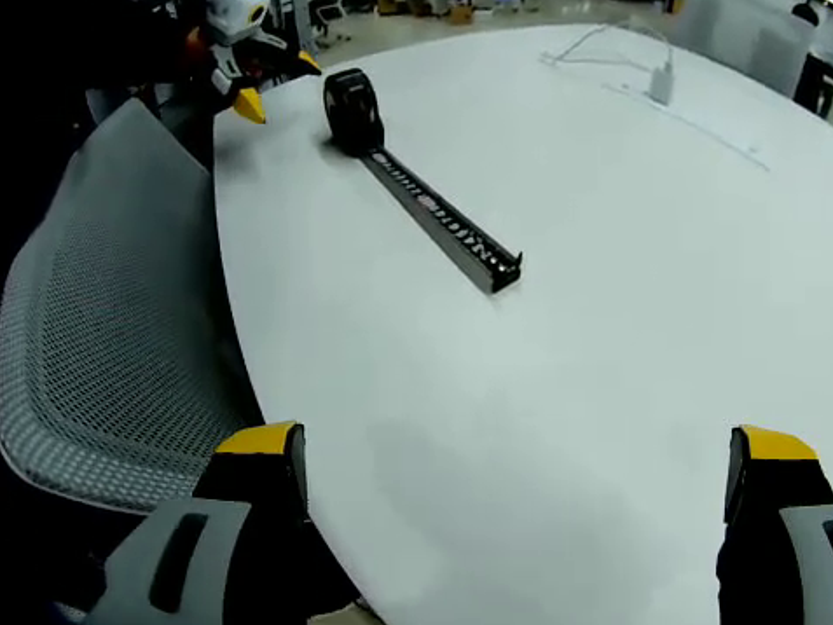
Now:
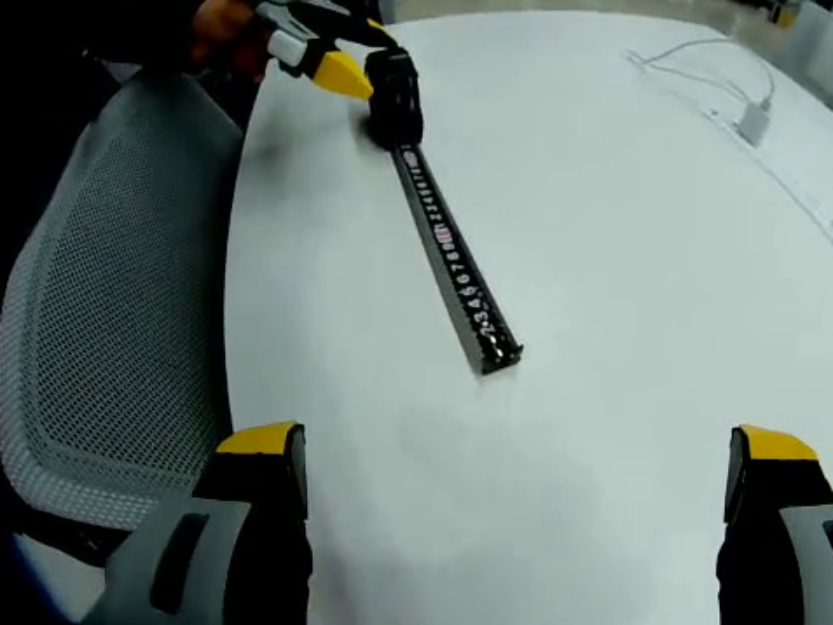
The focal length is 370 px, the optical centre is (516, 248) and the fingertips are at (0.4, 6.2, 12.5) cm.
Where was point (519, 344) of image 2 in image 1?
[515, 256]
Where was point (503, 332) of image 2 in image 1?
[501, 253]
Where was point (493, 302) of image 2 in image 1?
[485, 235]
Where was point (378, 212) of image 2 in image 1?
[358, 201]
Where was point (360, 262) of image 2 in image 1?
[356, 238]
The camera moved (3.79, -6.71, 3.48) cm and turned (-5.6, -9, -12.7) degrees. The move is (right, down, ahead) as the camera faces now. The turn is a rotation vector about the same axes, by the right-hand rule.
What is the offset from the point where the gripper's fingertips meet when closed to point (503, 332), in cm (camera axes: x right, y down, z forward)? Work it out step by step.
In image 1: (501, 253)
Lens distortion: small
Without the rotation = (501, 253) rotated by (5.6, 9, 12.7) degrees = (562, 220)
Shift in y = 220 − 332 = -112 px
Pixels from centre = 220 − 248 = -28 px
Depth = (focal length × move down − pixels from centre × move ahead) / shift = (370 × (-6.71) − (-28) × 3.48) / (-112) = (-2482.7 − (-97.44)) / (-112) = -2385.26 / (-112) = 21.3 cm
Right of the camera = (x − centre x) × depth / focal length = (503 − 516) × 21.3 / 370 = -0.7 cm
Down from the camera = (y − centre y) × depth / focal length = (332 − 248) × 21.3 / 370 = 4.8 cm
Offset = (right, down, depth) − fingertips = (-0.7, 4.8, 21.3) − (0.4, 6.2, 12.5) = (-1.1, -1.4, 8.8) cm
Between the fingers? no
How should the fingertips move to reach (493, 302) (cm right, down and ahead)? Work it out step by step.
In image 1: (485, 235)
Lens distortion: small
Without the rotation = (485, 235) rotated by (5.6, 9, 12.7) degrees = (550, 199)
Shift in y = 199 − 302 = -103 px
Pixels from centre = 199 − 248 = -49 px
Depth = (focal length × move down − pixels from centre × move ahead) / shift = (370 × (-6.71) − (-49) × 3.48) / (-103) = (-2482.7 − (-170.52)) / (-103) = -2312.18 / (-103) = 22.4 cm
Right of the camera = (x − centre x) × depth / focal length = (493 − 516) × 22.4 / 370 = -1.4 cm
Down from the camera = (y − centre y) × depth / focal length = (302 − 248) × 22.4 / 370 = 3.3 cm
Offset = (right, down, depth) − fingertips = (-1.4, 3.3, 22.4) − (0.4, 6.2, 12.5) = (-1.8, -2.9, 9.9) cm
Between the fingers? no
